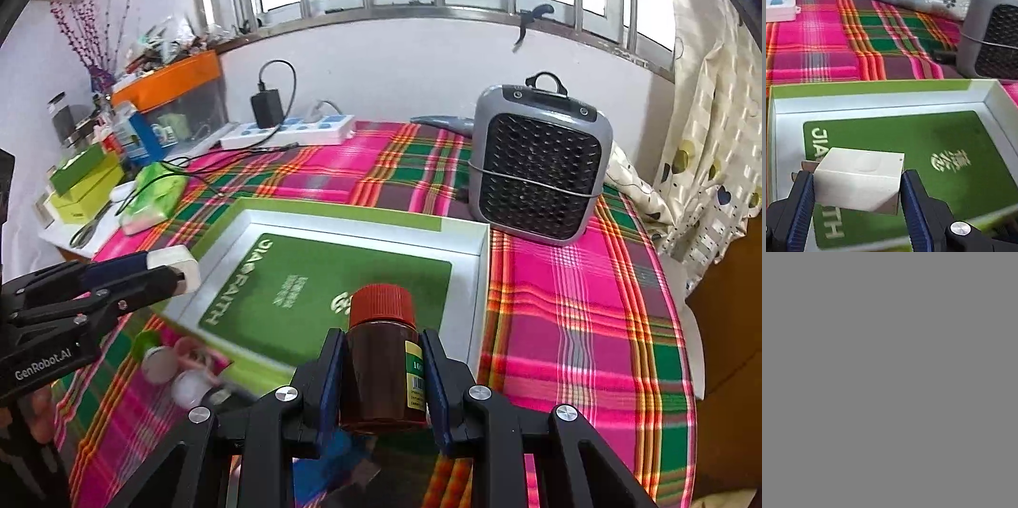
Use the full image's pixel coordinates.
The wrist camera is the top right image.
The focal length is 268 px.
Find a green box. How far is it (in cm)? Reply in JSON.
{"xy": [882, 89], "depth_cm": 24.7}
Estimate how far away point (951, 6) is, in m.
0.434
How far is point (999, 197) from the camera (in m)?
0.203
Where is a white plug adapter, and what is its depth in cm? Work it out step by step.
Location: (860, 180)
Edges: (813, 174), (900, 185)
Span in pixels = sqrt((900 - 813)^2 + (185 - 174)^2) = 88 px
True span: about 3.9 cm
Distance from the camera = focal length * true span / span in pixels = 268 * 3.9 / 88 = 11.9 cm
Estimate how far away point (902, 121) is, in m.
0.255
